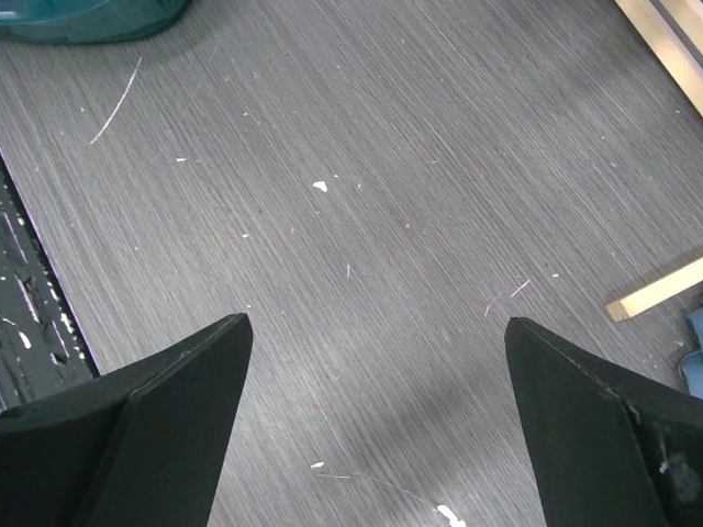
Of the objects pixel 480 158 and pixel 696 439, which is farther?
pixel 480 158

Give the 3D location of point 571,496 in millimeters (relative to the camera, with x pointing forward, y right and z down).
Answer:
(95, 46, 49)

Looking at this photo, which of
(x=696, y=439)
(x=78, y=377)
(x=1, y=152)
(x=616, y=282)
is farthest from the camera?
(x=1, y=152)

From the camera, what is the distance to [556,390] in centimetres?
10.3

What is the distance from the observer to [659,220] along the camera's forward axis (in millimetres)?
305

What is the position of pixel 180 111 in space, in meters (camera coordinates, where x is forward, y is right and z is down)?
(0.367, -0.128, -0.114)

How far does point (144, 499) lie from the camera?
0.088 metres

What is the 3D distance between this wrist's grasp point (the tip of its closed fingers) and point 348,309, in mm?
167

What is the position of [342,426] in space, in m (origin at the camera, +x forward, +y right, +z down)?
(0.298, -0.005, 0.103)

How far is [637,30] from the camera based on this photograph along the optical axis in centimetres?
34.1

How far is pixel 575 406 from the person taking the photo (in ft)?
0.306

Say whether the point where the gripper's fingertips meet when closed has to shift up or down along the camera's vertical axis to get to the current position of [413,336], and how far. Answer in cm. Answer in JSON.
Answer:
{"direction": "down", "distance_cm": 2.8}

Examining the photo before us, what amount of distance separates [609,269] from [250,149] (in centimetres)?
26.3

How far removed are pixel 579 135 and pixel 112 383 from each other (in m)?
0.332

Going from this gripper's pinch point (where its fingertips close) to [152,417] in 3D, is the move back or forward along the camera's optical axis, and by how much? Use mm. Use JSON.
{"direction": "back", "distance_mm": 58}

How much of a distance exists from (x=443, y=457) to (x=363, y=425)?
53mm

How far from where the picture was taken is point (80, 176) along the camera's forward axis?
363 mm

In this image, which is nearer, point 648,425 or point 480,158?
point 648,425

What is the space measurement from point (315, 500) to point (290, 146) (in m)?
0.238

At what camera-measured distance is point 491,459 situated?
0.927 ft

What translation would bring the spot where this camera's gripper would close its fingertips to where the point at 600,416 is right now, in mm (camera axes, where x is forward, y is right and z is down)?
(-67, 37, 8)

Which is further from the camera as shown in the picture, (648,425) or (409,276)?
(409,276)

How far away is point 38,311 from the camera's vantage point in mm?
341

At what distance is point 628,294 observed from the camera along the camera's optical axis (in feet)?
0.934

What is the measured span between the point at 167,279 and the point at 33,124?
0.560 ft

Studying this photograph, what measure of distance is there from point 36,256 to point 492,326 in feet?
1.055

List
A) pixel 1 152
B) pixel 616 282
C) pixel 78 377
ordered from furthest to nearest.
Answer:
1. pixel 1 152
2. pixel 78 377
3. pixel 616 282
